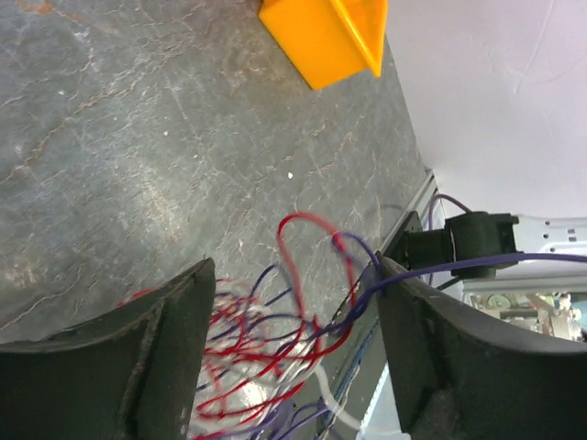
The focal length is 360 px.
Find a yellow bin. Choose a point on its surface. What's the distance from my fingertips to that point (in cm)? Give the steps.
Where the fingertips would meet: pixel (293, 268), depth ~ 14.9 cm
Yellow bin: pixel (331, 38), depth ~ 34.2 cm
Ahead = object depth - fingertip depth = 34.2 - 14.9 = 19.3 cm
Right of the fingertips ~ 3.3 cm
Down from the fingertips ~ -19.4 cm
Total distance = sqrt(ahead**2 + right**2 + down**2) = sqrt(19.3**2 + 3.3**2 + (-19.4)**2) = 27.6 cm
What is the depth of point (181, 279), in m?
0.117
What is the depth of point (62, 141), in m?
0.185
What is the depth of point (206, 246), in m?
0.252
